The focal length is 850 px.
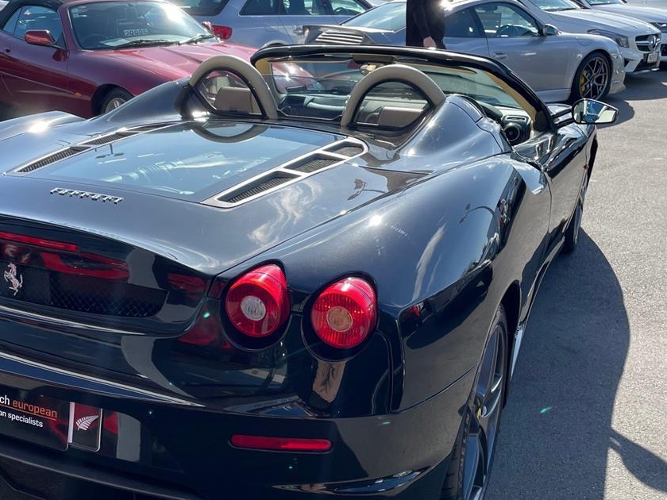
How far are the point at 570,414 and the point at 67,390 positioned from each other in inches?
83.2

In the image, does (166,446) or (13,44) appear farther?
(13,44)

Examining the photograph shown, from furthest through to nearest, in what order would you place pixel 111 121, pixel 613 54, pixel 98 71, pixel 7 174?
1. pixel 613 54
2. pixel 98 71
3. pixel 111 121
4. pixel 7 174

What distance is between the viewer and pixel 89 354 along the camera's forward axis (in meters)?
1.98

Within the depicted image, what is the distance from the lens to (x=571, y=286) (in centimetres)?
474

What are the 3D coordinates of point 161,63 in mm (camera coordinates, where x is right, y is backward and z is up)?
(-1461, -7178, 1588)

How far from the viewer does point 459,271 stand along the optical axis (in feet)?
7.33

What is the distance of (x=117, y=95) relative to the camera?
7.12 metres

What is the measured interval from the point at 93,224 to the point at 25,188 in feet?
1.18

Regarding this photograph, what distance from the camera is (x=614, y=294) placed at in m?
4.64

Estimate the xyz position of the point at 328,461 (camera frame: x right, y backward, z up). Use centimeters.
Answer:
(-1, -192, -48)

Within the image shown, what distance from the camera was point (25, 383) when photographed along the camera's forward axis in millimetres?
2011

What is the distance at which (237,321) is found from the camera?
1887 millimetres

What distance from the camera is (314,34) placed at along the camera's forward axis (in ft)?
28.8

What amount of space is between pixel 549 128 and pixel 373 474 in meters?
2.51

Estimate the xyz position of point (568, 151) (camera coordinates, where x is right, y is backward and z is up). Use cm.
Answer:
(112, -412, 47)

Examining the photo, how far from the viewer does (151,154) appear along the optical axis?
271 cm

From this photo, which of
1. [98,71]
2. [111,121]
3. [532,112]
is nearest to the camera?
[111,121]

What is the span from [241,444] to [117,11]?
6.86 meters

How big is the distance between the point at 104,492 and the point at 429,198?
1158 millimetres

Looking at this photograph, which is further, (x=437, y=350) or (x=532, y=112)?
(x=532, y=112)

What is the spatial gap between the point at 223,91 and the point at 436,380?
5.77 feet

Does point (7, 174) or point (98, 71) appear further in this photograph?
point (98, 71)
